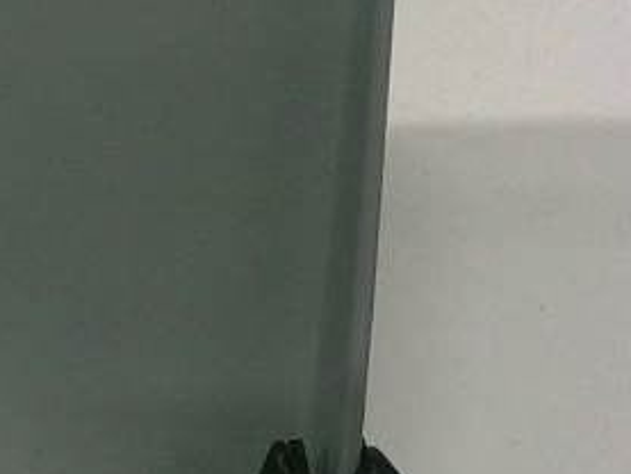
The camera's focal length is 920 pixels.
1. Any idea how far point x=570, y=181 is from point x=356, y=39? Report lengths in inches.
I get 6.7 inches.
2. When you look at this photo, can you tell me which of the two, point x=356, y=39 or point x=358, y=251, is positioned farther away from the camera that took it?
Point x=356, y=39 sits farther back.
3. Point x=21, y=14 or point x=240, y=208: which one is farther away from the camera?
That would be point x=21, y=14.
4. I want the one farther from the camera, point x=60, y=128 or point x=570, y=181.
Looks like point x=570, y=181.
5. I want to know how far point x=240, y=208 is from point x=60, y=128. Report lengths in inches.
roughly 1.4 inches
